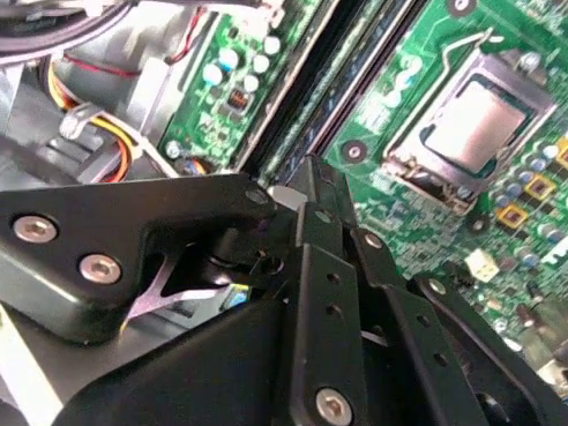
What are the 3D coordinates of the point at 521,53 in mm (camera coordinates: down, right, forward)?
(-66, 98, 188)

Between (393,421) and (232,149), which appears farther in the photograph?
(232,149)

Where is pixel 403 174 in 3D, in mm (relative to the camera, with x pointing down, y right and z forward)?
(-18, 57, 217)

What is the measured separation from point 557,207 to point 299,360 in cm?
20.3

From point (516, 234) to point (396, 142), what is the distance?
0.272ft

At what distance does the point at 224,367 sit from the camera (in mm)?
72

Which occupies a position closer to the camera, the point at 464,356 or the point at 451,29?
the point at 464,356

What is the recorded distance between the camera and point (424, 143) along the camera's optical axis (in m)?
0.207

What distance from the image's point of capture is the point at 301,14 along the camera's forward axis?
183 millimetres

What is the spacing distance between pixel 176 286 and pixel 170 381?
0.044 m

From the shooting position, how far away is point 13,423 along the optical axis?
0.193 m

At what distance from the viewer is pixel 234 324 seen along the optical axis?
8.1 centimetres

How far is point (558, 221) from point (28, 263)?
0.237 meters

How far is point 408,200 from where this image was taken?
226 millimetres

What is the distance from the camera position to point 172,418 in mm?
60

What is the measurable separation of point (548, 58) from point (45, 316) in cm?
20.6

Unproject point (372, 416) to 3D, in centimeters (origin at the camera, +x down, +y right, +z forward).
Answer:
(3.4, 1.5, 7.6)

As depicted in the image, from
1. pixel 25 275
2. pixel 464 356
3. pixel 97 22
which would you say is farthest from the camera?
pixel 97 22

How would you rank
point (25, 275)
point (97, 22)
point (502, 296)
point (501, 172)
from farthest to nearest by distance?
1. point (502, 296)
2. point (501, 172)
3. point (97, 22)
4. point (25, 275)

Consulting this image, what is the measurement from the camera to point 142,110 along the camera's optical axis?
21.6 centimetres

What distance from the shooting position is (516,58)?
18.8 cm

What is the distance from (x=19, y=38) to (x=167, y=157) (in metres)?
0.090

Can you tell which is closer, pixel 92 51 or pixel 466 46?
pixel 466 46
